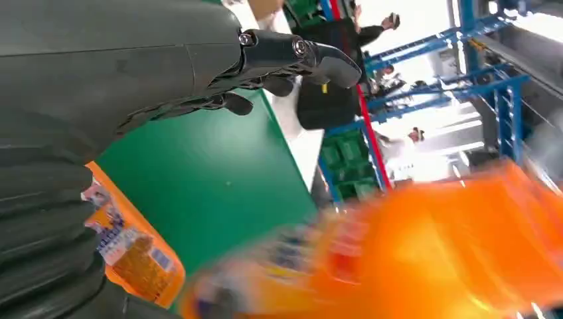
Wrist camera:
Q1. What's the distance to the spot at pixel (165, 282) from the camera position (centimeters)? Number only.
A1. 30.9

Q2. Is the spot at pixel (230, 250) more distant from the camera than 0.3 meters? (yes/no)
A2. Yes

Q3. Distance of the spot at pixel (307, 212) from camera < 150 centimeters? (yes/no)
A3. Yes

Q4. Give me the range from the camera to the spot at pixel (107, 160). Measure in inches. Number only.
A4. 14.4

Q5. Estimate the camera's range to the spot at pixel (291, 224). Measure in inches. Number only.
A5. 31.8

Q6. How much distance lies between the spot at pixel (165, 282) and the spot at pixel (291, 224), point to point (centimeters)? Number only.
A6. 52.2

